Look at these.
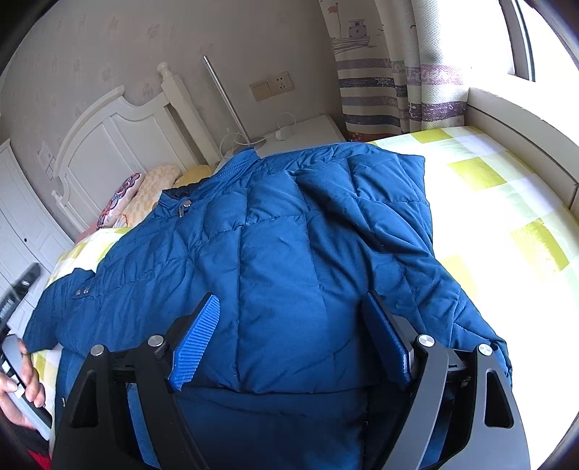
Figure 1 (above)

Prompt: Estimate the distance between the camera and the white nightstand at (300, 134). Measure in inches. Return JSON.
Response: {"estimate_in": 30.6}

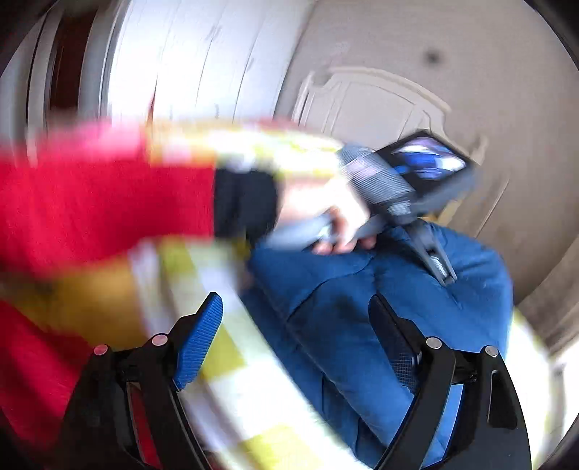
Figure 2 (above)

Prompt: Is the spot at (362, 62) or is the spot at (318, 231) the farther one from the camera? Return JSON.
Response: {"estimate": "spot at (362, 62)"}

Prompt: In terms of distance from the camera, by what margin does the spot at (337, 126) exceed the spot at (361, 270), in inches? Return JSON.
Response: {"estimate_in": 51.4}

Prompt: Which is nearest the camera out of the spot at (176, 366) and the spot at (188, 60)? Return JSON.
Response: {"estimate": "spot at (176, 366)"}

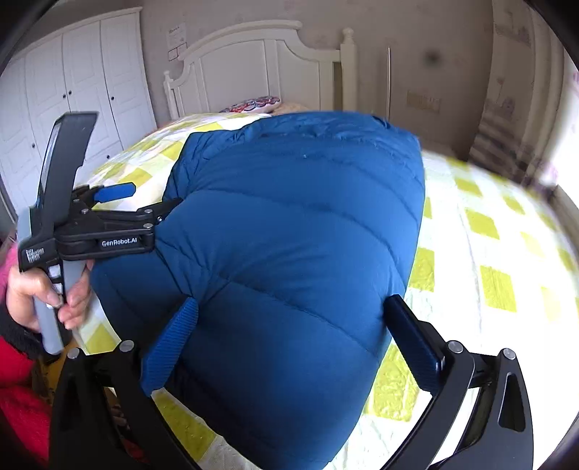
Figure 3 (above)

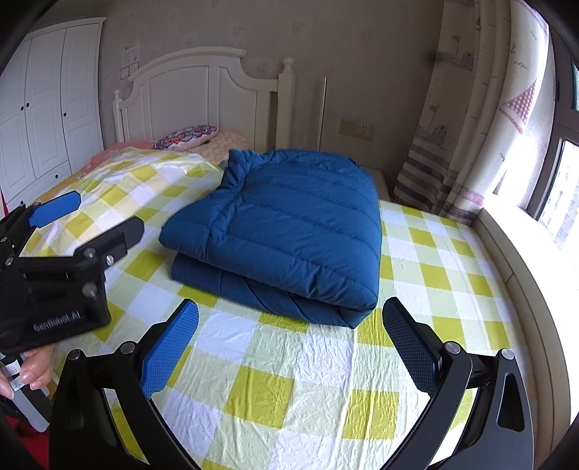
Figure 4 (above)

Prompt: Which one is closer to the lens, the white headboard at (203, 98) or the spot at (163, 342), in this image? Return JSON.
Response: {"estimate": "spot at (163, 342)"}

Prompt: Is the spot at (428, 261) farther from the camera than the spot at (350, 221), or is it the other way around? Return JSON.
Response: {"estimate": "spot at (428, 261)"}

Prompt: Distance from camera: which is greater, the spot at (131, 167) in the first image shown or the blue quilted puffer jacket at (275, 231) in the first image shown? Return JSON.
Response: {"estimate": "spot at (131, 167) in the first image shown"}

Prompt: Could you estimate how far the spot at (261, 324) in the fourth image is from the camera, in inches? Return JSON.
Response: {"estimate_in": 9.7}

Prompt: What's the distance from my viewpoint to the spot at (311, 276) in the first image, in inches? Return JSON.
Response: {"estimate_in": 5.2}

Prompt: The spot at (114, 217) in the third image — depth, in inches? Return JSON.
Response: {"estimate_in": 4.8}

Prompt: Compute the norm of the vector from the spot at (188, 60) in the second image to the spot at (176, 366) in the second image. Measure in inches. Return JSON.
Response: {"estimate_in": 85.9}

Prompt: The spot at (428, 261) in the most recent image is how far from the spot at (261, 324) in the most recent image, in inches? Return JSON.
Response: {"estimate_in": 12.3}

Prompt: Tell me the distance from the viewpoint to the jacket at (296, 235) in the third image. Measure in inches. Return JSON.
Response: {"estimate_in": 4.5}

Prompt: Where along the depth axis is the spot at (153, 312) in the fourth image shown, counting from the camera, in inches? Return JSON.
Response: {"estimate_in": 9.3}

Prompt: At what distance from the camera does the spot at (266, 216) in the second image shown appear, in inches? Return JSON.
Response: {"estimate_in": 8.4}

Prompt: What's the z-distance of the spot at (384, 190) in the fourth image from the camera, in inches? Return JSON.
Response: {"estimate_in": 36.5}

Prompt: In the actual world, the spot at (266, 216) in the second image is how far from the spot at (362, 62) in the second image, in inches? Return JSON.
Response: {"estimate_in": 66.4}

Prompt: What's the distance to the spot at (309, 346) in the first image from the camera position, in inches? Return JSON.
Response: {"estimate_in": 4.1}

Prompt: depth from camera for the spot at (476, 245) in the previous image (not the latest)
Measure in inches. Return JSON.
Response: {"estimate_in": 8.2}

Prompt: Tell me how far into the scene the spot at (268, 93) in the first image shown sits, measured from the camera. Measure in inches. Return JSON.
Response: {"estimate_in": 31.7}

